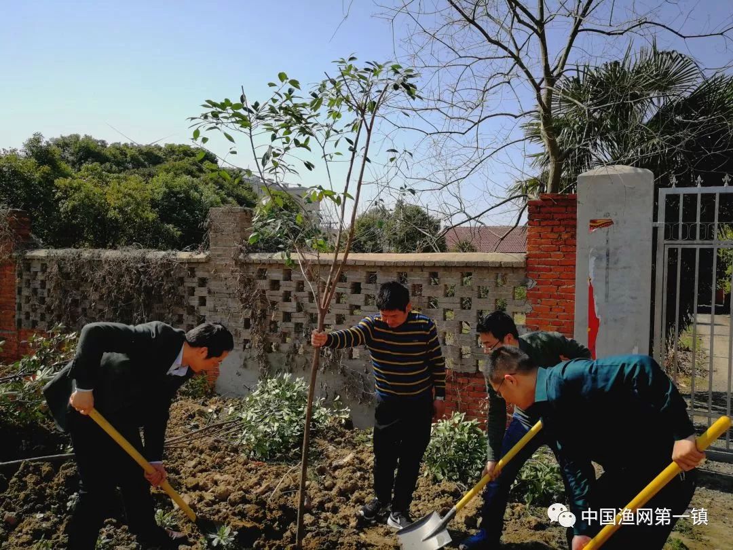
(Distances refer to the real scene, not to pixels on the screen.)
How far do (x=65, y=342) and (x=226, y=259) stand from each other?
2.28 m

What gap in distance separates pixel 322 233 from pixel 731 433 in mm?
4802

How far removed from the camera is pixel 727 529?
3.85 metres

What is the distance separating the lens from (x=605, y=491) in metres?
2.45

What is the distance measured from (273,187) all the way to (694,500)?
4088 millimetres

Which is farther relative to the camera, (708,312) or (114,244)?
(708,312)

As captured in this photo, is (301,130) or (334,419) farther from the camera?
(334,419)

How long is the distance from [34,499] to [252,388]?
3.03 meters

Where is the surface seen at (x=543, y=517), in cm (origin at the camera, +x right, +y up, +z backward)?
(131, -180, -398)

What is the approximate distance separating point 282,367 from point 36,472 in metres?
2.91

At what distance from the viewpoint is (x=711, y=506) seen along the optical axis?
4.18 metres

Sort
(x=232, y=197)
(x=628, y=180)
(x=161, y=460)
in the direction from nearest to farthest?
(x=161, y=460)
(x=628, y=180)
(x=232, y=197)

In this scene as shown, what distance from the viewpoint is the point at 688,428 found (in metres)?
2.14

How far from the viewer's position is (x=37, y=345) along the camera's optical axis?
879 cm

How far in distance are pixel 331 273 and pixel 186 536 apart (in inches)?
79.0

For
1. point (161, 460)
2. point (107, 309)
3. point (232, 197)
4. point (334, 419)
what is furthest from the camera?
point (232, 197)

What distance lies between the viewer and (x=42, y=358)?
558cm

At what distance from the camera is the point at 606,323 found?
4781 millimetres

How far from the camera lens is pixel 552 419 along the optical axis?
2.41m

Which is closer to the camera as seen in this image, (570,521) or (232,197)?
(570,521)

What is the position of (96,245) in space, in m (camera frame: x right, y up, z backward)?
(-5.96, 0.65, -11.86)

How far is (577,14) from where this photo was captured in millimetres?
6824

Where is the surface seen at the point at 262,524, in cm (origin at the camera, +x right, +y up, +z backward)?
(-71, -170, -366)
